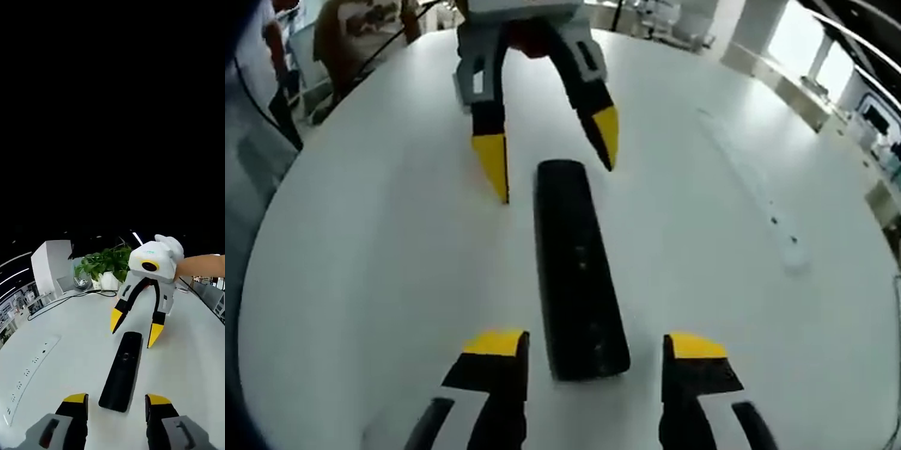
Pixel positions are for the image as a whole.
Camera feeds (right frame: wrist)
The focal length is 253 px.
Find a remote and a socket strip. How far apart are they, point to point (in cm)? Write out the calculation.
Remote: pixel (577, 261), depth ≈ 14.5 cm
Socket strip: pixel (753, 191), depth ≈ 24.4 cm
Gap in the image plane ≈ 19.6 cm
Depth gap = 24.4 − 14.5 = 9.9 cm
Distance = √(gap in the image plane² + depth gap²) = √(19.6² + 9.9²) = 22.0 cm
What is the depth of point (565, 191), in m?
0.175
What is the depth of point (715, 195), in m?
0.224
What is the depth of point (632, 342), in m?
0.131
